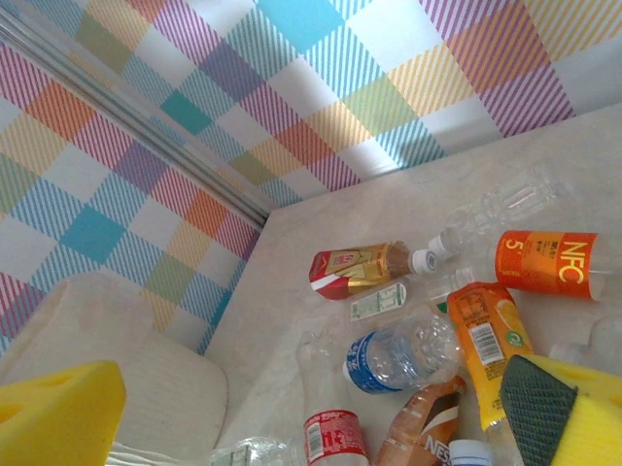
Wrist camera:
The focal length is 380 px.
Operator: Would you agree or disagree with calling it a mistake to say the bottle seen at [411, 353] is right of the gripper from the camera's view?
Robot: disagree
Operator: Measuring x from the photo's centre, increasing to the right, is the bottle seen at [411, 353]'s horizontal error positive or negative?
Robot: positive
